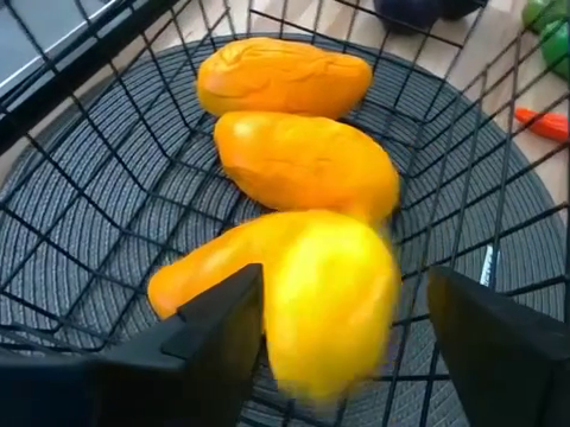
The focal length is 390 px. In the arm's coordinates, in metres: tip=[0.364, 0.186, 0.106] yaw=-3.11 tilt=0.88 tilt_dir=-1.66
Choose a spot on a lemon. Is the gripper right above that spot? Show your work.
Lemon: pixel (328, 295)
Spot straight below the gripper: (340, 306)
Error right in the picture ≈ -0.004 m
Error up in the picture ≈ 0.003 m
Picture right, in the arm's axes = (cos(yaw), sin(yaw)) = (cos(-3.11), sin(-3.11)) = (-1.000, -0.032)
Picture up, in the arm's axes = (-sin(yaw), cos(yaw)) = (0.032, -1.000)
Move = error right · picture right + error up · picture up = -0.004 · (-1.000, -0.032) + 0.003 · (0.032, -1.000) = (0.004, -0.003) m
Target = tip + move = (0.364, 0.186) + (0.004, -0.003) = (0.368, 0.183) m
Length of the move = √(0.004² + (-0.003)²) = 0.005 m
Lined up (within 0.02 m)? 0.005 < 0.02, so yes
